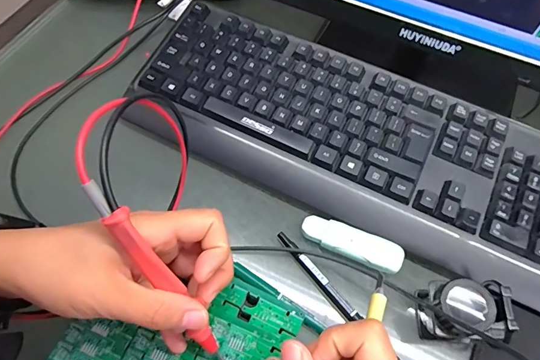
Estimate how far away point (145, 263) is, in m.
0.207
